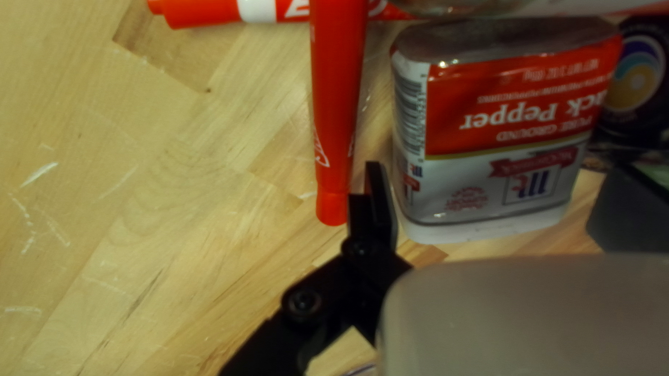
[INFO] more distant: the spot at pixel (54,160) or the red marker at (338,84): spot at pixel (54,160)
[INFO] the red marker at (338,84) distance from the spot at pixel (232,326) (centimeters): 20.2
[INFO] distance the spot at pixel (569,336) to the spot at pixel (558,311) (centimeters): 0.5
[INFO] the spot at pixel (185,266) camera depth (centimeters): 21.3
[INFO] distance camera to the spot at pixel (524,172) (centimeters): 13.7
[INFO] sensor-to-spot at pixel (232,326) distance (centimeters): 25.8
[INFO] estimated 3D distance, the spot at pixel (54,160) to the spot at pixel (419,213) (centimeters): 15.8
[INFO] depth at the spot at pixel (558,311) (centimeters): 6.7
